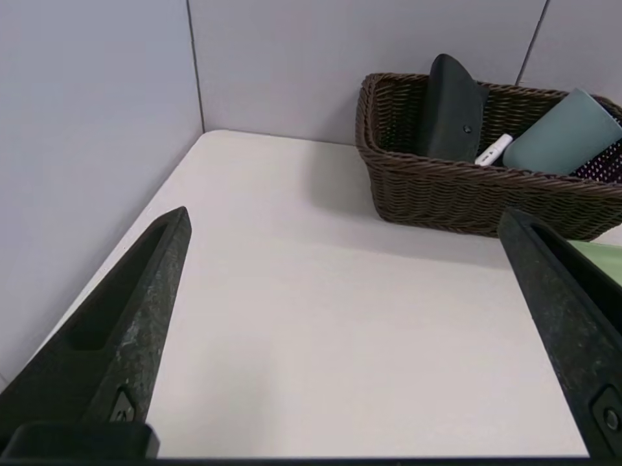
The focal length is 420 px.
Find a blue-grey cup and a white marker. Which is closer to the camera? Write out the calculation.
Blue-grey cup: pixel (575, 131), depth: about 42.2 cm
White marker: pixel (491, 154), depth: about 47.9 cm
Depths: 42.2 < 47.9
Closer to the camera: blue-grey cup
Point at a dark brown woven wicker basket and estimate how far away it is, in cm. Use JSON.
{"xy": [433, 193], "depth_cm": 40.1}
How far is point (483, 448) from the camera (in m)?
0.283
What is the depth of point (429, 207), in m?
0.420
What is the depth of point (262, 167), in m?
0.531
